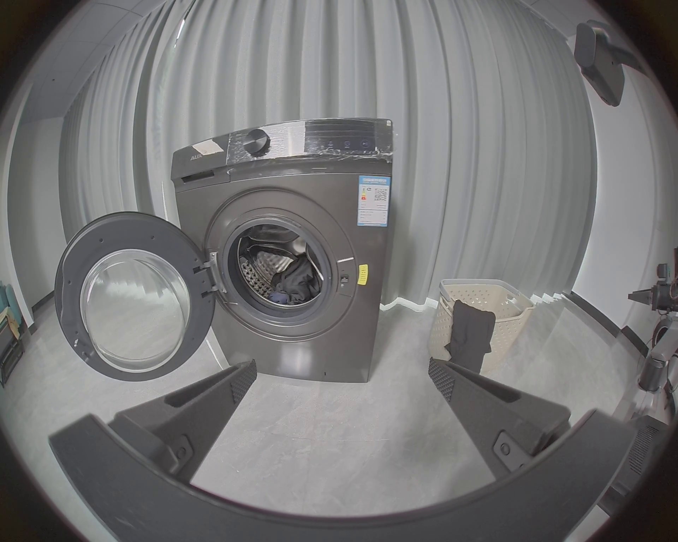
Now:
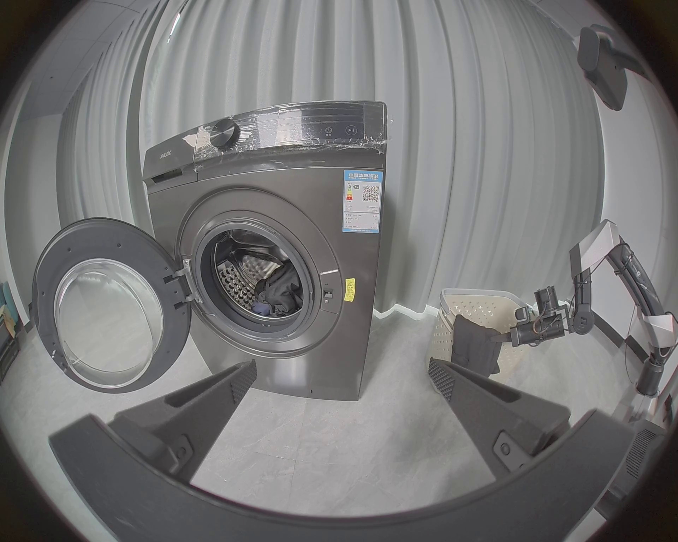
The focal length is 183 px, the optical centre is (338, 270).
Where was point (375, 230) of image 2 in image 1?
[384, 224]
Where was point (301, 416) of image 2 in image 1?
[315, 398]
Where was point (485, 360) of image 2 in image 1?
[482, 339]
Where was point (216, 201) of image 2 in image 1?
[246, 200]
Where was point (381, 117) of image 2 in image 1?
[389, 132]
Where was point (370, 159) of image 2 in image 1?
[380, 167]
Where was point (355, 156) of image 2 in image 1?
[368, 164]
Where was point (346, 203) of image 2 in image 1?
[361, 202]
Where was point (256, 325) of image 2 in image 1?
[275, 312]
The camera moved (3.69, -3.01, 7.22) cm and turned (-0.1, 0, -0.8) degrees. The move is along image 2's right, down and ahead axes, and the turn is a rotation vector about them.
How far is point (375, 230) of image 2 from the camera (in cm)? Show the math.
Same point in image 1: (384, 224)
Lens distortion: small
Corrected for the turn = (384, 224) rotated by (0.1, 0, 0.8) degrees = (385, 224)
Parallax in x = 385 - 375 = 10 px
Pixels from centre = 385 - 338 = 47 px
Depth = (focal length × move right - pixels from centre × move ahead) / parallax = (183 × 3.69 - 47 × 7.22) / 10 = (675.27 - 339.34) / 10 = 335.93 / 10 = 33.6 cm
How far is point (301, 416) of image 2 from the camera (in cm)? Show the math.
Same point in image 1: (315, 398)
Lens distortion: too large to triangulate
Depth by eye ≈ 52.1 cm
